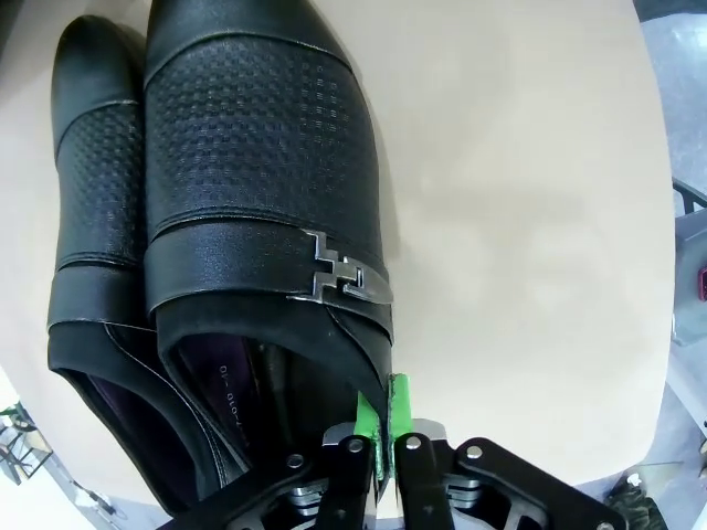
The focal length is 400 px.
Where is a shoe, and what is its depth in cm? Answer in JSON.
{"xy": [268, 289], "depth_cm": 10.4}
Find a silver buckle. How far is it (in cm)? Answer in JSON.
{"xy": [359, 282], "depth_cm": 12.0}
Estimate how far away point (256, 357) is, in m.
0.137
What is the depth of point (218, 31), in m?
0.126
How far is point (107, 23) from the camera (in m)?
0.150
